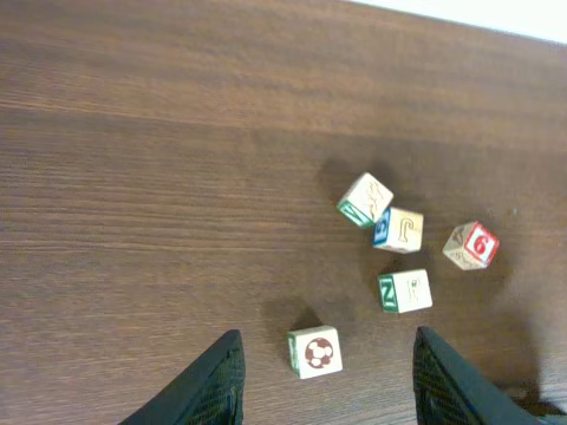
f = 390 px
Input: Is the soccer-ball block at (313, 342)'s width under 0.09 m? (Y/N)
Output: Y
